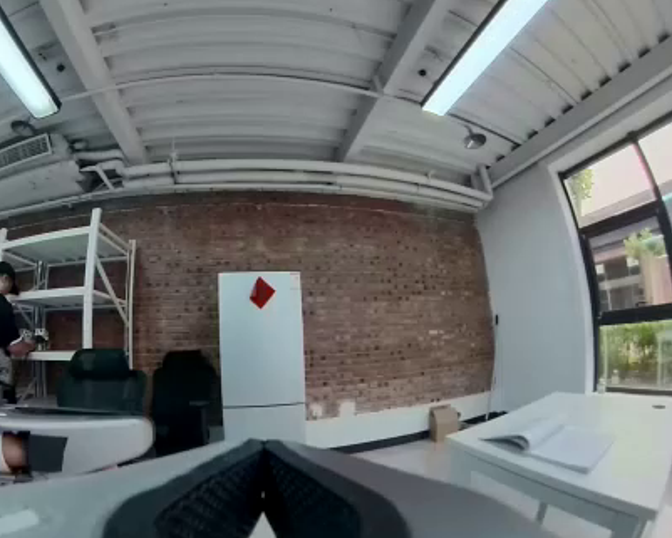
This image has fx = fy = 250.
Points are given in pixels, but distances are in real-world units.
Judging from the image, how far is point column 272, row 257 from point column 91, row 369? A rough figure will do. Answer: Approximately 1.7 m.
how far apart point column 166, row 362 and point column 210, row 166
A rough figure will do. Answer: approx 1.7 m
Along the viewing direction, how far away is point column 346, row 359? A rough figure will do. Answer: 2.3 m from the camera.
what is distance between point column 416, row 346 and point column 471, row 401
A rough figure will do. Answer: Estimated: 1.1 m.
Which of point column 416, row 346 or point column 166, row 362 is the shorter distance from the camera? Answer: Point column 166, row 362 is closer to the camera.
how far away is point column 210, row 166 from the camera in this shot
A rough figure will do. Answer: Approximately 2.0 m.
